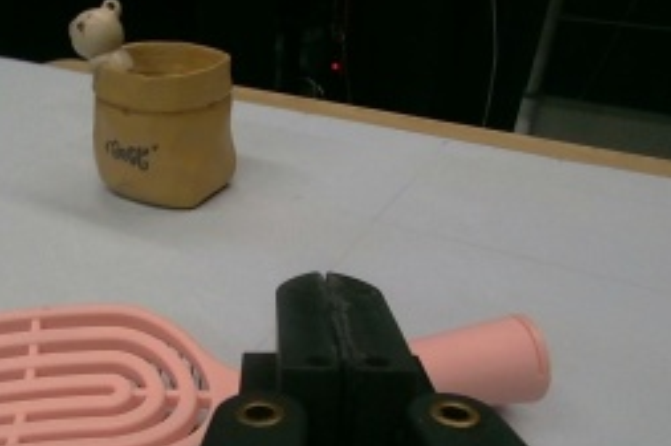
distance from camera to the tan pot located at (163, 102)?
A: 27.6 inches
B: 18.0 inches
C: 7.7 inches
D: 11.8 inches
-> D
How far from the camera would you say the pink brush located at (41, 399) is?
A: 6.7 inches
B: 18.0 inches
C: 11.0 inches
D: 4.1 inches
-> A
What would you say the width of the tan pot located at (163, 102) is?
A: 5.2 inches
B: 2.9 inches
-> B
